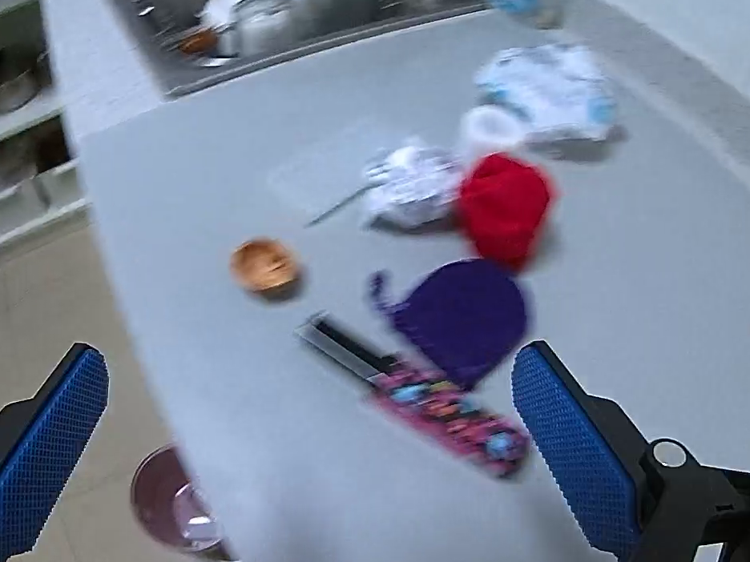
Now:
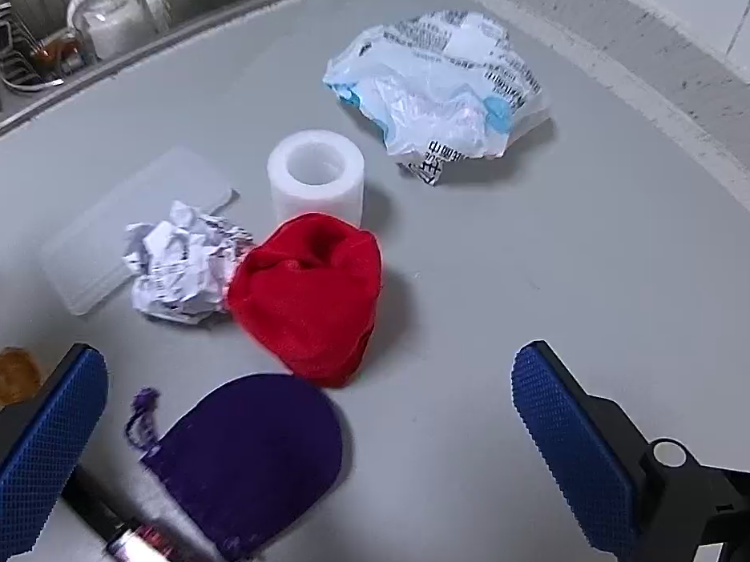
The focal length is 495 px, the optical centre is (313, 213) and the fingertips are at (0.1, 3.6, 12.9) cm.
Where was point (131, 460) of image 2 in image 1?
[378, 318]
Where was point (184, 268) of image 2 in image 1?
[424, 176]
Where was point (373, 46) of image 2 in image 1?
[512, 61]
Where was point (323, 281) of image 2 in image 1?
[525, 186]
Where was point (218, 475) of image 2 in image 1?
[444, 327]
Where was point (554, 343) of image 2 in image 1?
[641, 274]
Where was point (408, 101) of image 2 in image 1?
[542, 97]
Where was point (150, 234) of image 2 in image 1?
[392, 154]
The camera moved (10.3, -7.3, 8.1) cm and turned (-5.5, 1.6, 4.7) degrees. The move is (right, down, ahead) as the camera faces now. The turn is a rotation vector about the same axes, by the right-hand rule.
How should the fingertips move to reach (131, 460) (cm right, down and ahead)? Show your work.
Same point in image 1: (378, 318)
Lens distortion: too large to triangulate
Depth by eye ~ 18.0 cm
Right of the camera ~ -7.7 cm
Down from the camera ~ 10.5 cm
From the fingertips = (right, down, depth) - fingertips = (-7.7, 10.5, 18.0) - (0.1, 3.6, 12.9) = (-7.8, 6.9, 5.1) cm
Is that point where the fingertips would close? no
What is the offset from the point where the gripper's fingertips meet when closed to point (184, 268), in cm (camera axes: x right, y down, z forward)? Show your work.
Same point in image 1: (424, 176)
Lens distortion: small
Without the rotation = (424, 176) rotated by (5.5, -1.6, -4.7) degrees = (406, 120)
Disparity in x = 406 - 184 = 222 px
Pixels from centre = 406 - 313 = 93 px
Depth = (focal length * move right - pixels from centre * move ahead) / disparity = (495 * 10.3 - 93 * 8.1) / 222 = (5098.5 - 753.3) / 222 = 4345.2 / 222 = 19.6 cm
Right of the camera ~ -5.2 cm
Down from the camera ~ 2.3 cm
From the fingertips = (right, down, depth) - fingertips = (-5.2, 2.3, 19.6) - (0.1, 3.6, 12.9) = (-5.3, -1.3, 6.7) cm
Is that point where the fingertips would close? no
